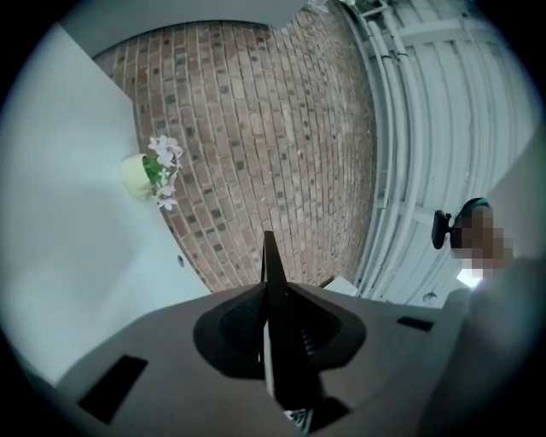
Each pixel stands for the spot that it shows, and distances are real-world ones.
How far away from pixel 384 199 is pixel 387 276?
105.2 cm

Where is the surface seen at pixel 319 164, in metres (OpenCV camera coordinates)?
(0.297, -0.345, 0.757)

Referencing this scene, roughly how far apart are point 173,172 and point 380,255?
205.6cm

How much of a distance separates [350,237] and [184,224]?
144.4cm

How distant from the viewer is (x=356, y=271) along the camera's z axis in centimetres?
176.7

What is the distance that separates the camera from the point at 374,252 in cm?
142.8

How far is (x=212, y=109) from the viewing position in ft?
1.377

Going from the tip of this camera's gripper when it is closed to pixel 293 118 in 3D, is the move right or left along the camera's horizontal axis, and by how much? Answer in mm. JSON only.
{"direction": "right", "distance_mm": 105}

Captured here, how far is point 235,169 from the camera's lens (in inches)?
21.91

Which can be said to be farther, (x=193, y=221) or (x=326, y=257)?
(x=326, y=257)

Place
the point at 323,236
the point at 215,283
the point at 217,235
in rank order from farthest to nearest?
1. the point at 323,236
2. the point at 215,283
3. the point at 217,235

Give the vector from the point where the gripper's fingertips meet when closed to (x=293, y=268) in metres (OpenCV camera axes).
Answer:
(0.151, 0.343, 0.858)

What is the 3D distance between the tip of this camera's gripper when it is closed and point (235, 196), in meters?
0.548

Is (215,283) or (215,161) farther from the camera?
(215,283)

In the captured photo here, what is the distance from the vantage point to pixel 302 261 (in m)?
0.991

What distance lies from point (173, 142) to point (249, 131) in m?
0.339

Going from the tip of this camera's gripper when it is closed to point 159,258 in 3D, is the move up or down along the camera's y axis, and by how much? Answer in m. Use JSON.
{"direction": "down", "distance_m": 0.079}

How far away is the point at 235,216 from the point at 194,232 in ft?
0.709

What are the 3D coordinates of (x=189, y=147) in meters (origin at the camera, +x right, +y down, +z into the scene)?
(-0.344, -0.295, 0.439)

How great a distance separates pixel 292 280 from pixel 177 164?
42.65 inches

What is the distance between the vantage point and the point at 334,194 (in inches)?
35.76

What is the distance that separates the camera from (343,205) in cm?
100.3

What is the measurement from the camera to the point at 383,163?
1105mm

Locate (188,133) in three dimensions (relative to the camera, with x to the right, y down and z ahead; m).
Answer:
(-0.349, -0.350, 0.416)

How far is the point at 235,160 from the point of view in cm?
54.5

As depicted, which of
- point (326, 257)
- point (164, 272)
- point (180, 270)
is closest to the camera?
point (164, 272)
